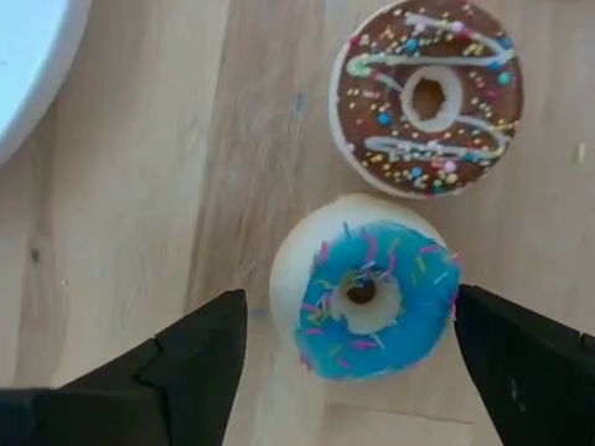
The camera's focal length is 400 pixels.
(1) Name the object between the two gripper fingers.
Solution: It is a donut with blue frosting and colorful sprinkles.
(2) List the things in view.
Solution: Blue donut, brown donut, black gripper fingers, wooden surface, white rounded object
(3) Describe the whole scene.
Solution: Two decorated donuts sit on a light wooden surface, one with blue frosting and sprinkles and the other with brown frosting, pale drizzle and colorful dots. Black gripper fingers reach in from the bottom on either side of the blue one. Part of a white rounded object shows at the upper left.
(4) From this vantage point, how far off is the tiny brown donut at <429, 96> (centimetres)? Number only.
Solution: 9.6
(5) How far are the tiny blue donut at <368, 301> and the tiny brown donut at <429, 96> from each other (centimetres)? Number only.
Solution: 5.2
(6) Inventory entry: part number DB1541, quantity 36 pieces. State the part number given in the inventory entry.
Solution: The part number is DB1541.
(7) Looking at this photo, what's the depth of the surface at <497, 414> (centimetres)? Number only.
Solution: 8.5
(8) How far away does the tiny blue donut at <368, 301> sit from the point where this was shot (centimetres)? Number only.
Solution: 9.7
